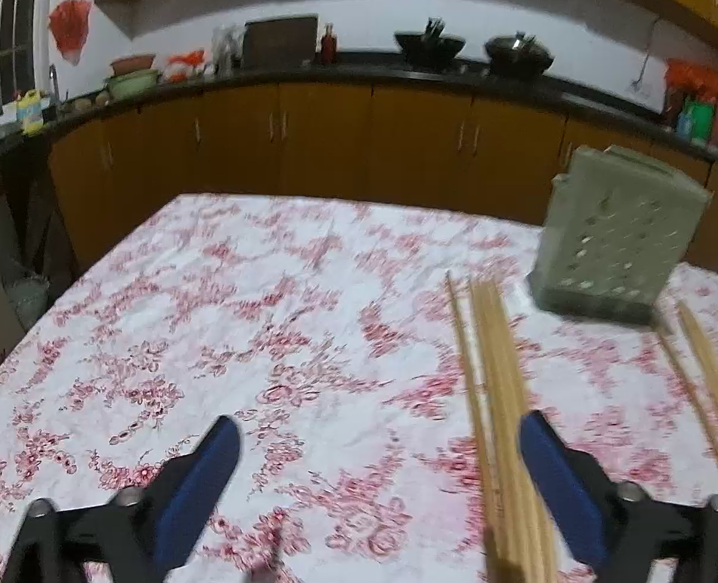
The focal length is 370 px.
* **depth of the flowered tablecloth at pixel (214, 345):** 25 cm
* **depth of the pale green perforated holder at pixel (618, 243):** 24 cm
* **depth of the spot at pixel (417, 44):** 129 cm
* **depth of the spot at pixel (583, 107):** 112 cm
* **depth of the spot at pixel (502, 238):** 40 cm
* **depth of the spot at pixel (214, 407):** 21 cm
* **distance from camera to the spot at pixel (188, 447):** 18 cm
